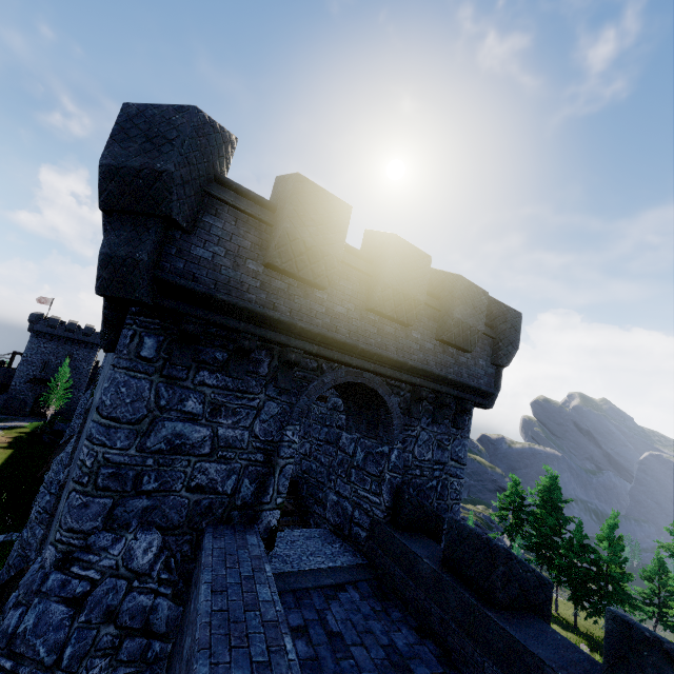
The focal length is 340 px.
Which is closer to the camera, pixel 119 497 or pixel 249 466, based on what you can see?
pixel 119 497

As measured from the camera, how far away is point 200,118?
536 centimetres

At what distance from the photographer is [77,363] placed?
201ft

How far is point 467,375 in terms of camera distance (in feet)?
32.1

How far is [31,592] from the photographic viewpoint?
188 inches

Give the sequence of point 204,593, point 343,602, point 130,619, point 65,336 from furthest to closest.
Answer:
point 65,336 > point 343,602 > point 130,619 > point 204,593

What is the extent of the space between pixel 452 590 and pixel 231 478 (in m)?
4.31

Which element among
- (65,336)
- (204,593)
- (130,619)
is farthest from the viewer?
(65,336)

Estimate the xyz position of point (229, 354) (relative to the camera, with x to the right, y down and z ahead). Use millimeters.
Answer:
(-2051, 330, 6402)

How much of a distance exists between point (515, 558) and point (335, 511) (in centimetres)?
534

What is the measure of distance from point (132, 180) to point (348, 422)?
26.1ft

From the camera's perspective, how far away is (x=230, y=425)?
636 cm

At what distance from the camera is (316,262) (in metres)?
6.54

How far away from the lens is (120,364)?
18.1 ft

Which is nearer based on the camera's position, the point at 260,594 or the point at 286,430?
the point at 260,594

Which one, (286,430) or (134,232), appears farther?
(286,430)

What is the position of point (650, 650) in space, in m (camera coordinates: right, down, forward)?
(3.26, 3.26, 3.50)

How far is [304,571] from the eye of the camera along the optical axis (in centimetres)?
712

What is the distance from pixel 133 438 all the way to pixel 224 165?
16.4ft

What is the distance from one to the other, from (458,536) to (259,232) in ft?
22.1

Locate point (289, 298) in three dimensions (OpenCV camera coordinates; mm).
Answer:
(-942, -756, 6625)

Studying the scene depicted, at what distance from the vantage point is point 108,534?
5172mm

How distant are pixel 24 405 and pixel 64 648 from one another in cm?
7232
